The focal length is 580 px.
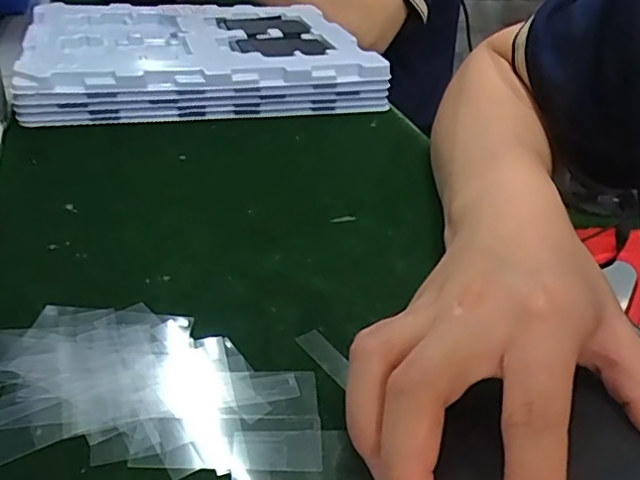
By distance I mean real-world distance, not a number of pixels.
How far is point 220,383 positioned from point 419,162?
0.22 metres

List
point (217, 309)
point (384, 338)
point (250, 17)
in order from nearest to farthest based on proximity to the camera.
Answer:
point (384, 338)
point (217, 309)
point (250, 17)

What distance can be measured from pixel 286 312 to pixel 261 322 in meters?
0.01

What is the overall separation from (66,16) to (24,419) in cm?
41.6

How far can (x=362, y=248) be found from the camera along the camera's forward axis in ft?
1.02

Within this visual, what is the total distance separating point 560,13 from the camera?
33.7cm

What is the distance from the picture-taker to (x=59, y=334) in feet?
0.77

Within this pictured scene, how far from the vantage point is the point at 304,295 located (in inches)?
10.81

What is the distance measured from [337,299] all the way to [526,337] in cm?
10.1

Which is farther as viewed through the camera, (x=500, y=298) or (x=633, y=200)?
(x=633, y=200)

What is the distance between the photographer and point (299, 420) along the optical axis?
0.696 ft

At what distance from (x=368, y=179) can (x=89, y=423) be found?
0.770 ft

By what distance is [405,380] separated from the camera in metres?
0.18

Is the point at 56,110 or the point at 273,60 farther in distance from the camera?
the point at 273,60

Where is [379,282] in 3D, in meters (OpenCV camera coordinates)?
(0.029, 0.021, 0.286)

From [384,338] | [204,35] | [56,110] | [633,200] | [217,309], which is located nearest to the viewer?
[384,338]

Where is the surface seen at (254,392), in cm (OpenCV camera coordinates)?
(-2.5, 5.7, 22.0)

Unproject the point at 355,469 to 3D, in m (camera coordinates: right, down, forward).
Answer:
(0.012, 0.077, 0.197)

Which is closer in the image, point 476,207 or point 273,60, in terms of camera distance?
point 476,207

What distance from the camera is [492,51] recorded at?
387 mm

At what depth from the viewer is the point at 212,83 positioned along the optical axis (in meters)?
0.42

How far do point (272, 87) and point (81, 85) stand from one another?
13.4cm

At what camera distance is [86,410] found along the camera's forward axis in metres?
0.21
